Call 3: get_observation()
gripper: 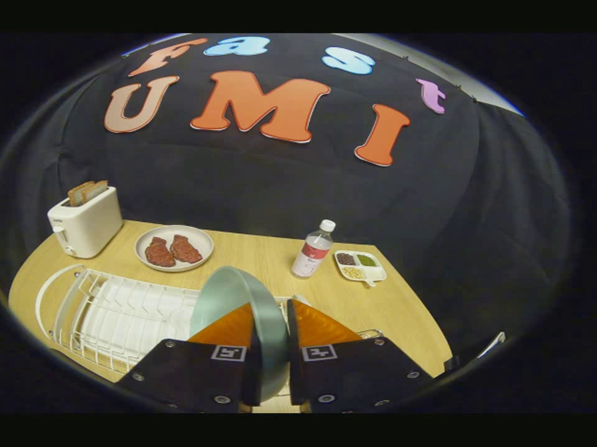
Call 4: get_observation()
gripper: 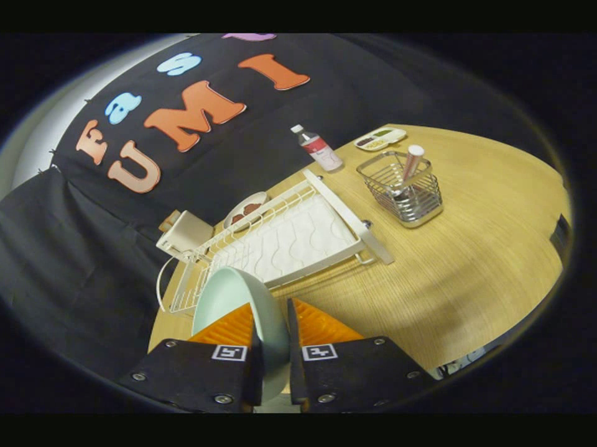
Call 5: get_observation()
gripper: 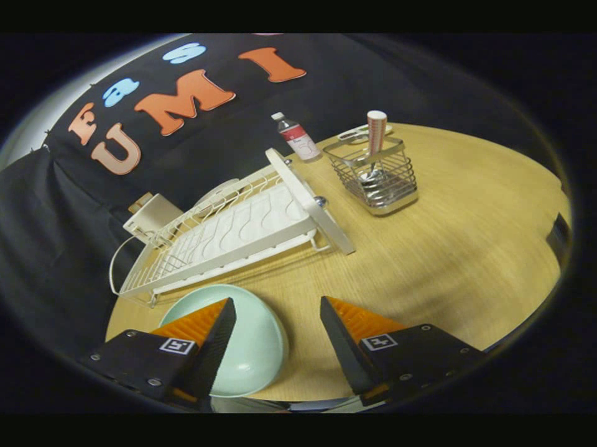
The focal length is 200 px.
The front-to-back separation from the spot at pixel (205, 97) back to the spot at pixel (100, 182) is 9.2 cm.
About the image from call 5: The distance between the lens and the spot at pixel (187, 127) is 61.2 cm.
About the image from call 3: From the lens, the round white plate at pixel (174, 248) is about 42.4 cm away.
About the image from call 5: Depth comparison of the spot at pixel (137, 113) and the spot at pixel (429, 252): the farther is the spot at pixel (137, 113).
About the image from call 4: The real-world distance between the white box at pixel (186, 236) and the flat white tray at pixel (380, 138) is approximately 69.8 cm.
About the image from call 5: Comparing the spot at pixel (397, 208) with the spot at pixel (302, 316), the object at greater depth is the spot at pixel (397, 208).
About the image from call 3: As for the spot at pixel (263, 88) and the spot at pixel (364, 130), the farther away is the spot at pixel (364, 130).
